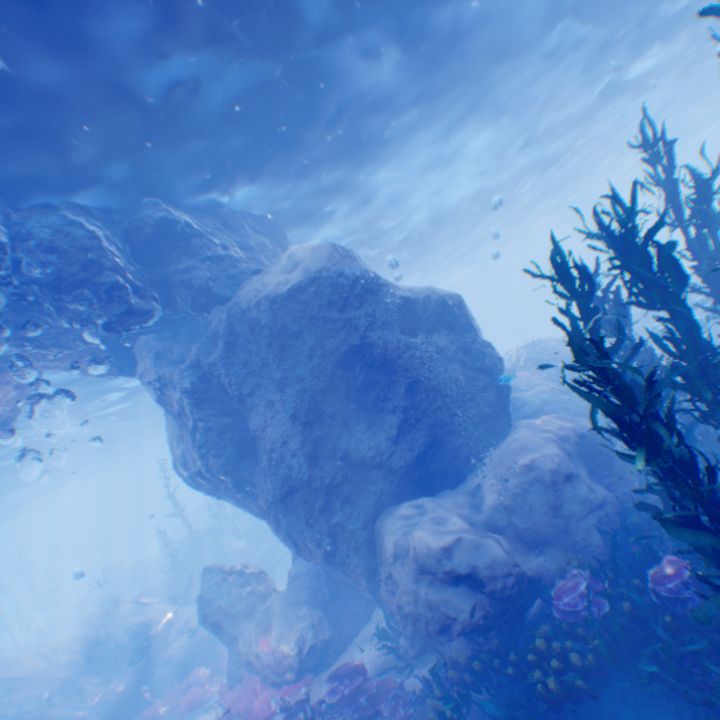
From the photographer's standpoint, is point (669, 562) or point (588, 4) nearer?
point (669, 562)

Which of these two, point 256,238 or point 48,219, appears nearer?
point 48,219

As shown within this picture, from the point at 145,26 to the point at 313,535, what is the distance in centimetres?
1047

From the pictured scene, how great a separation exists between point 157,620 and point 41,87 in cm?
2191

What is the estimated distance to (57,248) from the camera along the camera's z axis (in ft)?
29.5

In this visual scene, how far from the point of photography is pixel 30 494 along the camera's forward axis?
4142cm

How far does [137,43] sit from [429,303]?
7376 mm

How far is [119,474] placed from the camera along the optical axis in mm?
64771

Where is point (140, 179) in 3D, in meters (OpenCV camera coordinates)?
(-4.93, -4.03, 10.17)

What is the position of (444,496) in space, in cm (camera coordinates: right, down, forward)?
(211, 340, 1052)

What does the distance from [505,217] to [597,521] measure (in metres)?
30.1

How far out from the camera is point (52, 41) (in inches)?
263

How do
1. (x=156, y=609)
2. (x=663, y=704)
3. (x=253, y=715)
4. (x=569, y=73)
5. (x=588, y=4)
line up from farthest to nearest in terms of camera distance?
(x=156, y=609) > (x=569, y=73) > (x=588, y=4) > (x=253, y=715) > (x=663, y=704)

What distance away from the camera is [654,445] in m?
4.28

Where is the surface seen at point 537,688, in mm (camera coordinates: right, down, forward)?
(2880, 5313, 6615)

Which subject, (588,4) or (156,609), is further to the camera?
(156,609)

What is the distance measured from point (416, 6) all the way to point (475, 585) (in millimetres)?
11906

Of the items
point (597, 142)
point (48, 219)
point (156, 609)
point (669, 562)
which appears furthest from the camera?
point (597, 142)

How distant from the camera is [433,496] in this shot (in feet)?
34.5

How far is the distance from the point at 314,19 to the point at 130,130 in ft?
13.5

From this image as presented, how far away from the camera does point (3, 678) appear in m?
17.2

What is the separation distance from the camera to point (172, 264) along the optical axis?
1109 cm

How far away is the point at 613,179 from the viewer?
44.6 metres
